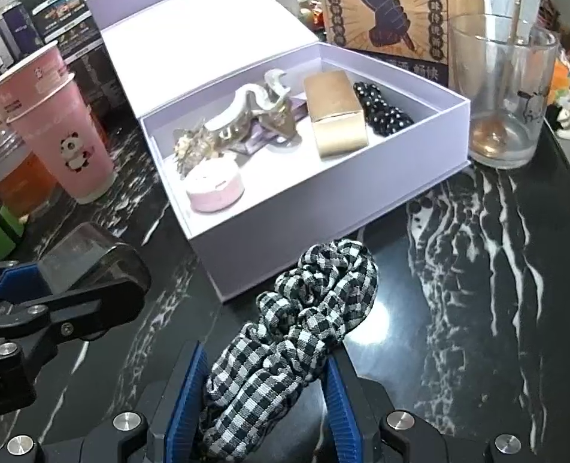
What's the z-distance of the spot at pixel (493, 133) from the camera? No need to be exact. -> around 24 cm
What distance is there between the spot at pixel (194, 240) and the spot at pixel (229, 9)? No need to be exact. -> around 36 cm
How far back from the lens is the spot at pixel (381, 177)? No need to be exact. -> around 24 cm
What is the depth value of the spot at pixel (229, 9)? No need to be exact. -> around 41 cm
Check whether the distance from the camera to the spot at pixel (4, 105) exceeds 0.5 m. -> nope
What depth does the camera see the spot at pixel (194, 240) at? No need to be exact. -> around 20 cm
